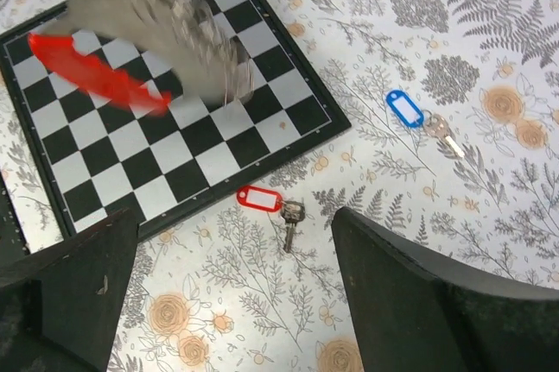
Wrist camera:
(1) As a diptych made by cutting this image in two, which panel omits the blue-tagged key at x=409, y=113, left or right?
A: left
B: right
Solution: A
(2) From the camera's view, does putting your hand on the left side of the blue-tagged key at x=409, y=113 and pushing move the blue-tagged key at x=409, y=113 toward the red plastic tag at x=257, y=198?
A: no
B: yes
Solution: A
